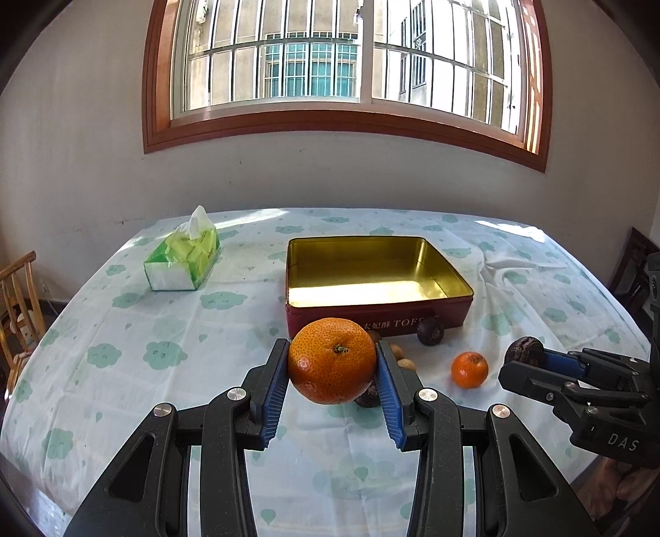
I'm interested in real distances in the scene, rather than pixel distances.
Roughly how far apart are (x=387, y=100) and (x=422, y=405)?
2.999ft

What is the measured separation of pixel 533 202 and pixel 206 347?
1.206 meters

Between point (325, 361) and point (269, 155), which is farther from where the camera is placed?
point (269, 155)

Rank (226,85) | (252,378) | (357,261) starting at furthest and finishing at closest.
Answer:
(226,85) > (357,261) > (252,378)

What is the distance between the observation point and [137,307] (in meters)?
0.310

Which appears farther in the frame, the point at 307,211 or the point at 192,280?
the point at 307,211

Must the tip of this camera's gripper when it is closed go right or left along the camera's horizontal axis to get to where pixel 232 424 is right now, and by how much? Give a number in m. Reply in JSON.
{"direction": "left", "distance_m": 0.030}

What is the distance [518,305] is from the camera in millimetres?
335

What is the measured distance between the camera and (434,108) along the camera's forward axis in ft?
2.306

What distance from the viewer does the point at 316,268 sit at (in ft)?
1.366

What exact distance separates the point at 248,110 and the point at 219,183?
26.2 cm

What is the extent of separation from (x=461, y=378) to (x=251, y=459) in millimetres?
211

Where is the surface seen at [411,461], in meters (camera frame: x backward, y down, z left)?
(-0.167, 0.153, -0.068)

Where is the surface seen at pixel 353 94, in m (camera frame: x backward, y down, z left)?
(-0.752, -0.684, -0.080)

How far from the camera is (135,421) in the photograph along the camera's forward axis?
0.167m

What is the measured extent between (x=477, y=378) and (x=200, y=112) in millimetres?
1034

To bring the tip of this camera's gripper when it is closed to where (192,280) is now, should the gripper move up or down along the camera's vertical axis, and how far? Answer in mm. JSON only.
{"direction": "up", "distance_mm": 34}

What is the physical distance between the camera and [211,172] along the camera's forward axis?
70.4 cm

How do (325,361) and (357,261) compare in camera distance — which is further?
(357,261)

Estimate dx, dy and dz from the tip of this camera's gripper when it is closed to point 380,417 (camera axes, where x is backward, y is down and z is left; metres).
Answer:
(-0.076, 0.091, -0.046)

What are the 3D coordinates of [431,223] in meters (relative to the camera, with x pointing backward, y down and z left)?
(-0.634, -0.152, -0.268)

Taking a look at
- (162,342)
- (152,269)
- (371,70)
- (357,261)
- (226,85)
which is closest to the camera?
(162,342)

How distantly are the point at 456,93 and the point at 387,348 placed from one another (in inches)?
45.49

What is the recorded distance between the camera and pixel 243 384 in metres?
0.085

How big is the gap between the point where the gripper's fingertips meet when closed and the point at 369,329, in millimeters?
160

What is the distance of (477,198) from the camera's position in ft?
2.586

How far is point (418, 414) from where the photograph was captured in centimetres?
7.3
